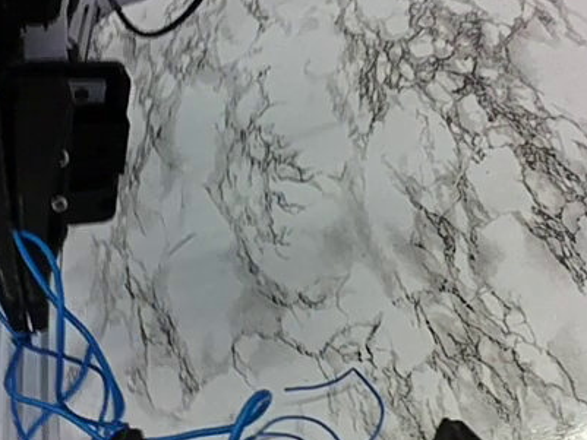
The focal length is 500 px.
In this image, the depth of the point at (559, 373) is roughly 0.26 m.
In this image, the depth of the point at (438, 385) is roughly 0.28 m.
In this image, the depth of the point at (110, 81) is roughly 0.19 m.
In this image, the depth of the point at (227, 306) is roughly 0.35 m.
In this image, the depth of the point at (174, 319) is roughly 0.36 m.
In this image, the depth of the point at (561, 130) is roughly 0.35 m.
